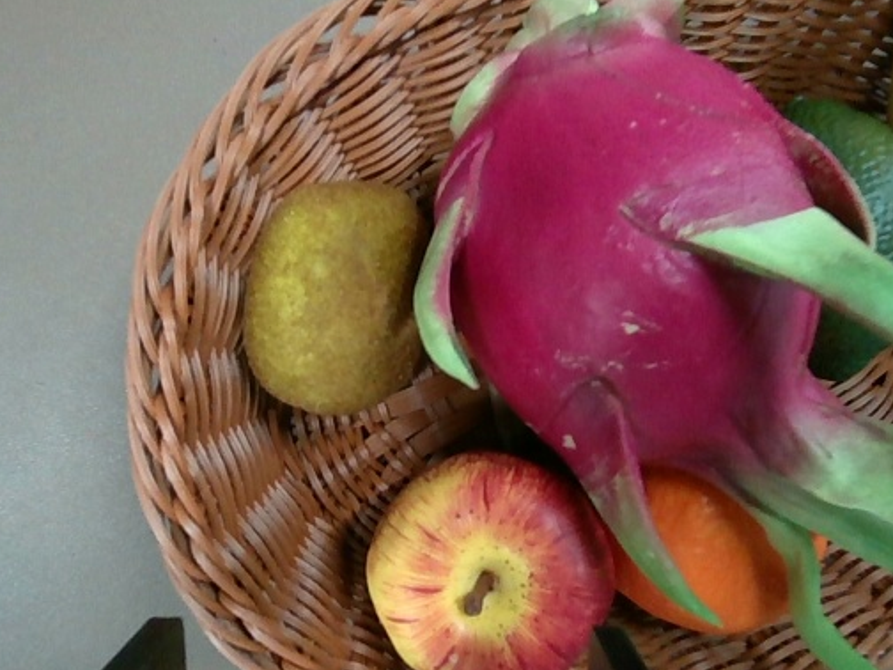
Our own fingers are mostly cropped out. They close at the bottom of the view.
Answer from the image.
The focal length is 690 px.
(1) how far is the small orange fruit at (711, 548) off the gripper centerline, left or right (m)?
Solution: right by 0.09 m
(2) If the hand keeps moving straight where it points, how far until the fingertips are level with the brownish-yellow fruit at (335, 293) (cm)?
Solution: 2 cm
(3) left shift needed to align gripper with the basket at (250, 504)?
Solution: yep
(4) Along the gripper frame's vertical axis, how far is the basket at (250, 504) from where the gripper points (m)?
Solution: up by 0.03 m
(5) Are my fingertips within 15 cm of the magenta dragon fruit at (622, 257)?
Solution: yep
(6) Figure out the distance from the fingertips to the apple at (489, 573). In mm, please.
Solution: 40 mm
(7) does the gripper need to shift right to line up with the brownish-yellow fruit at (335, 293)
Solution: nope
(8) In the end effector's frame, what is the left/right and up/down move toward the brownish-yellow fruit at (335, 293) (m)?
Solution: left by 0.01 m, up by 0.09 m
